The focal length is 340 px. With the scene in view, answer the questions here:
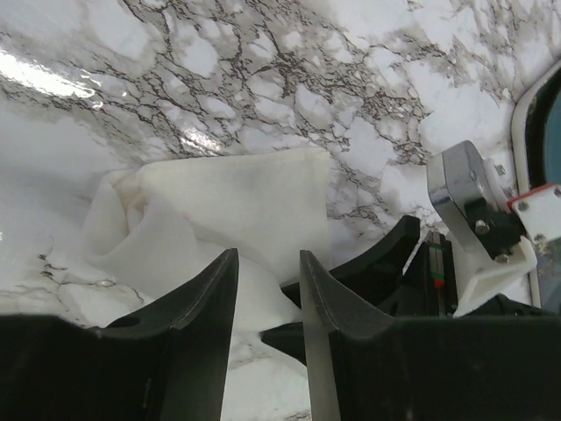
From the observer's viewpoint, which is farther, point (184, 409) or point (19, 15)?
point (19, 15)

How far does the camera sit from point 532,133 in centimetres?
39.8

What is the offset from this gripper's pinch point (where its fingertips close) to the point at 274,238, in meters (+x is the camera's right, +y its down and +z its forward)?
(0.000, -0.001, 0.116)

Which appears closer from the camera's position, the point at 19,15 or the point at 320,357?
the point at 320,357

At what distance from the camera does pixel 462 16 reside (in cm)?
31.9

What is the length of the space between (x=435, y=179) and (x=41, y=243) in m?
0.206

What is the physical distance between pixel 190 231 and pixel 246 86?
10.2 centimetres

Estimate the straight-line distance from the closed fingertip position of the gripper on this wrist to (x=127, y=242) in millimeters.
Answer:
87

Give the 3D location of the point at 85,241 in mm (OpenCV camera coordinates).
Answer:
(-112, 15, 193)

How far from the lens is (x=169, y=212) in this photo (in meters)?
0.203

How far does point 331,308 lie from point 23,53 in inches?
7.41

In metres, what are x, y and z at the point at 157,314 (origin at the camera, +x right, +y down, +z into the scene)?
(-0.029, 0.023, 0.079)

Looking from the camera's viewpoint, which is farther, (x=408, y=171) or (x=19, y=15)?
(x=408, y=171)

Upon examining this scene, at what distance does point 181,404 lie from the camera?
7.0cm

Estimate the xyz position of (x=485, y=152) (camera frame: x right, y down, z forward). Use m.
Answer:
(0.233, -0.072, 0.392)

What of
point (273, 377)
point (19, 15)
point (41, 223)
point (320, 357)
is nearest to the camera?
point (320, 357)

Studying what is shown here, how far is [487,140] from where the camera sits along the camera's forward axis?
0.389 m

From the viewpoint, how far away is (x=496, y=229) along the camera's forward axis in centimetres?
14.4

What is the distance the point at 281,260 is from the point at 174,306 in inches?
7.45

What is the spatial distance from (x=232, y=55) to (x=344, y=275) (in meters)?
0.162

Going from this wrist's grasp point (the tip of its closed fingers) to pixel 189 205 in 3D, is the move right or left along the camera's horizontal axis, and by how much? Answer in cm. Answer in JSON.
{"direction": "left", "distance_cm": 5.4}

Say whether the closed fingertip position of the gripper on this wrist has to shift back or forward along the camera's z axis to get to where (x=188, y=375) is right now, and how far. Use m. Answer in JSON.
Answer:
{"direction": "back", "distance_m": 0.078}

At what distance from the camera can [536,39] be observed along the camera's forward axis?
1.296 ft

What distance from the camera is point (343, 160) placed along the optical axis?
284 mm

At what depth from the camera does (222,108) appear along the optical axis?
8.70 inches

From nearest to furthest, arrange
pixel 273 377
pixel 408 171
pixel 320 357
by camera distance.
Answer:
pixel 320 357
pixel 273 377
pixel 408 171

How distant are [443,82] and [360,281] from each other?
220mm
